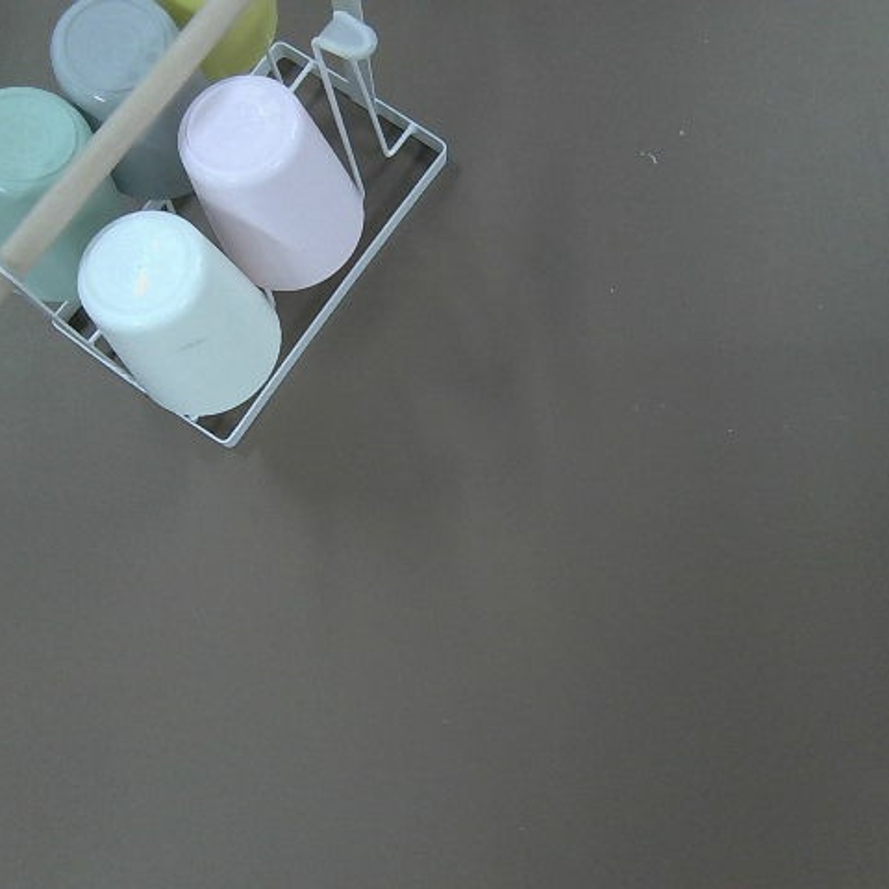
Next: overall length of the cup at (282, 202). Answer: 0.10 m.
Please tell me the depth of the cup at (282, 202) as seen from the camera. Answer: 0.38 m.
Width across the cup at (282, 202), please. Answer: 0.06 m.
